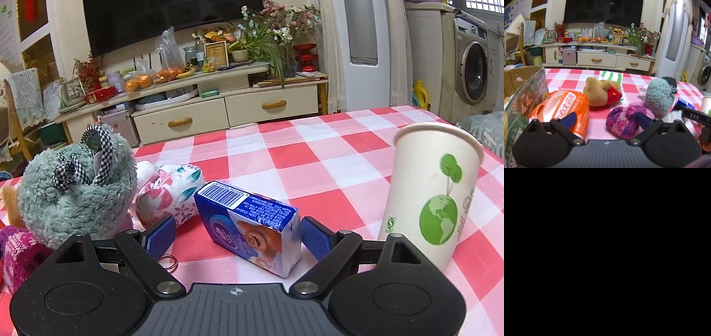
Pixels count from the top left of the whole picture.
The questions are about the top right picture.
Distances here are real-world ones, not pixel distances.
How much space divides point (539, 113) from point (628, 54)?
1276 millimetres

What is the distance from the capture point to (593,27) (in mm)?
1175

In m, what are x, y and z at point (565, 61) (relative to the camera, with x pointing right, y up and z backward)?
(-0.555, 0.396, -1.164)

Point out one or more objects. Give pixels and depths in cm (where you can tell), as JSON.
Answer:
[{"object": "cardboard box", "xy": [515, 77]}, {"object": "brown plush bear", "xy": [602, 91], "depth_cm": 19.9}, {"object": "green printed pack", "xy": [523, 100]}, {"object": "orange plastic bag", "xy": [560, 107], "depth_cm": 12.2}, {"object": "pink-purple knit pouch", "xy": [625, 121], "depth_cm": 14.3}, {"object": "red-and-white checked table", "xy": [571, 78], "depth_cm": 32.9}]

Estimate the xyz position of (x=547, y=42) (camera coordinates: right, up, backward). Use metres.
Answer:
(-0.824, 0.676, -1.035)

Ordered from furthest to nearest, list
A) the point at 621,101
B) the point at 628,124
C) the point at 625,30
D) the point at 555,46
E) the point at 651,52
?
the point at 651,52
the point at 625,30
the point at 555,46
the point at 621,101
the point at 628,124

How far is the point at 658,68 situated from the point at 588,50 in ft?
3.271

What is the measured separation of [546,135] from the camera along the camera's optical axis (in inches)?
2.22

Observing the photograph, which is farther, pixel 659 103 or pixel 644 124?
pixel 659 103

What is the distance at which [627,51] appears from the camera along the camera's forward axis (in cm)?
120.8

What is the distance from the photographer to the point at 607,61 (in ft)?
3.979

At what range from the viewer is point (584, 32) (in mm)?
1185

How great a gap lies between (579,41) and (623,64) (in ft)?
2.110

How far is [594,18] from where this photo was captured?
1.058 m

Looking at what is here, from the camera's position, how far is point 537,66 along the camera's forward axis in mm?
168

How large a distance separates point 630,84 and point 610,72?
8.1 cm

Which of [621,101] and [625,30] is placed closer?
[621,101]

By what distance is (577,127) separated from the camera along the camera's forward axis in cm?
12.7
